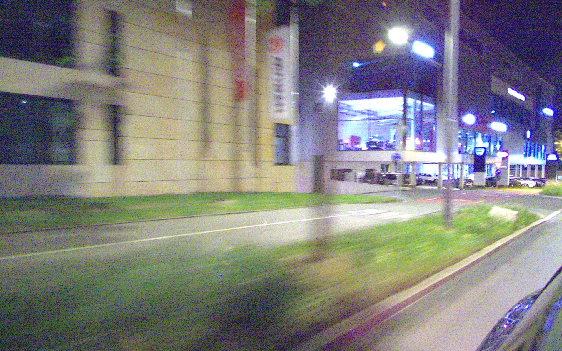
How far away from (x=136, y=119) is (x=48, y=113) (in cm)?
281

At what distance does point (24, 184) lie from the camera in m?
9.48

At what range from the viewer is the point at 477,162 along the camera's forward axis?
35142 millimetres

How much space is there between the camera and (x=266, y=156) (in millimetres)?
15839

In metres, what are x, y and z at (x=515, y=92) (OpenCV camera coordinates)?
(36.44, -12.38, 45.78)

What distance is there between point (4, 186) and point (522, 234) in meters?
14.7

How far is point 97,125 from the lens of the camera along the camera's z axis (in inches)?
422

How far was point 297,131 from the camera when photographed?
30.4m

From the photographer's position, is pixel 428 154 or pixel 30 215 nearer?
pixel 30 215

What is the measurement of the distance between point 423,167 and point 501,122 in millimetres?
16622

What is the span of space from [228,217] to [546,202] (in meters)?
16.5

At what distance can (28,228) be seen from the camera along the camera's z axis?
574 cm

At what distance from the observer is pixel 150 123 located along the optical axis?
1193cm

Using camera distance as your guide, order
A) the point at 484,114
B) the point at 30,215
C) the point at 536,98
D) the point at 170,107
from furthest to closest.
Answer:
1. the point at 536,98
2. the point at 484,114
3. the point at 170,107
4. the point at 30,215

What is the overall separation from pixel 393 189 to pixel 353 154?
22.7 ft

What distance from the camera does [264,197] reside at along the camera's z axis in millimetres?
10564

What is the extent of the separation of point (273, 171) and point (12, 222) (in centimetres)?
1149

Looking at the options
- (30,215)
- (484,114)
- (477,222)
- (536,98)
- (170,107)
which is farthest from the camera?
(536,98)

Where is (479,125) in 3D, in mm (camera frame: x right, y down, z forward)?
(24937, -6002, 36906)

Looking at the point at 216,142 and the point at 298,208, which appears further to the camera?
the point at 216,142

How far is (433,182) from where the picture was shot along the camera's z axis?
158ft

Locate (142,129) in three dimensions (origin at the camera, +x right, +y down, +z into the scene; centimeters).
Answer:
(-563, -179, 1175)
